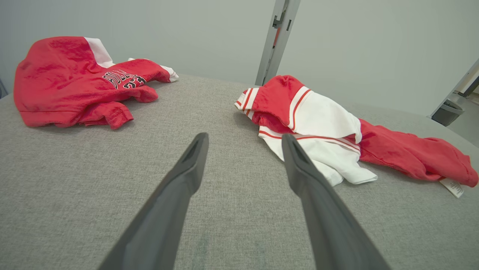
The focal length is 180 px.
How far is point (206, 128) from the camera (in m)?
0.26
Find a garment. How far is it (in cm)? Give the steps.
Location: (281, 106)
Edges: (243, 92), (358, 160)
Apparent size = √((358 − 243)² + (160 − 92)²) = 134 px
Actual size ≈ 18.8 cm
Depth = focal length × actual size ÷ apparent size = 180 × 18.8 ÷ 134 = 25.3 cm
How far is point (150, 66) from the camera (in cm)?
31.7
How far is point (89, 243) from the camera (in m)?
0.14
